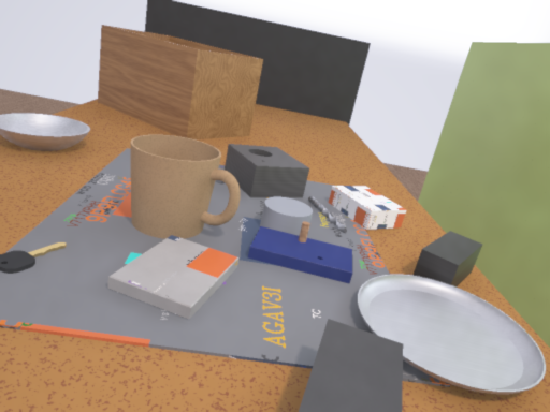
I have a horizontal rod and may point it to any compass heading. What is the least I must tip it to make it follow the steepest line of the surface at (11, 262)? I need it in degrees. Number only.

1

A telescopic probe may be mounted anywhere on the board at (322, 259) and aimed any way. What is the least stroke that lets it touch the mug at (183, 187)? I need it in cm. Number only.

3

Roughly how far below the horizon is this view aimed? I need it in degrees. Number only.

21

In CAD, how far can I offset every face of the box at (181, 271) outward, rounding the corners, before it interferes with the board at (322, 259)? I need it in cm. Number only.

2

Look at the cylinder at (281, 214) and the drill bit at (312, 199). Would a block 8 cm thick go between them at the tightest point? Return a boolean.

False

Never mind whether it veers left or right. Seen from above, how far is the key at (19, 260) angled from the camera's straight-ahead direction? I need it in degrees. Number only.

25

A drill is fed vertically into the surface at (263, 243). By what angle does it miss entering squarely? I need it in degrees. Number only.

0

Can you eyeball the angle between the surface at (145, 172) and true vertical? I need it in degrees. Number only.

5

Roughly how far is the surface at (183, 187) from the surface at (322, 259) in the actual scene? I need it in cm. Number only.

14

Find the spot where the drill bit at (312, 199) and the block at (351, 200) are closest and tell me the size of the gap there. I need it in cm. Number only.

2

